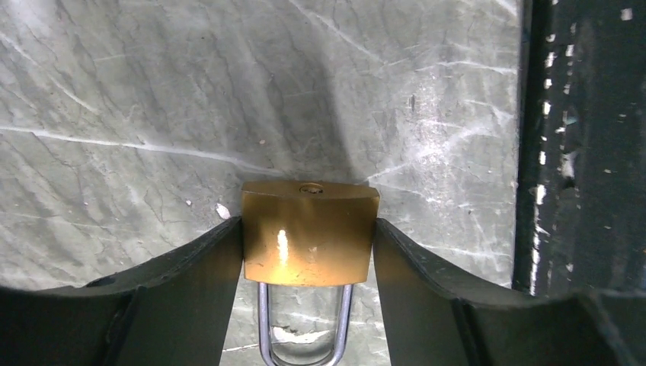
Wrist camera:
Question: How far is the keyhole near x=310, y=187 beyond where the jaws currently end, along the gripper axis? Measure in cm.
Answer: 0.7 cm

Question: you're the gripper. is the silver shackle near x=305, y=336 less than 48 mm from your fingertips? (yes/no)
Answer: No

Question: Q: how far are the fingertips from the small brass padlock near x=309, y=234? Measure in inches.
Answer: 0.7 in

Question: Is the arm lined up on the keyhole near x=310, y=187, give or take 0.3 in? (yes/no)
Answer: No

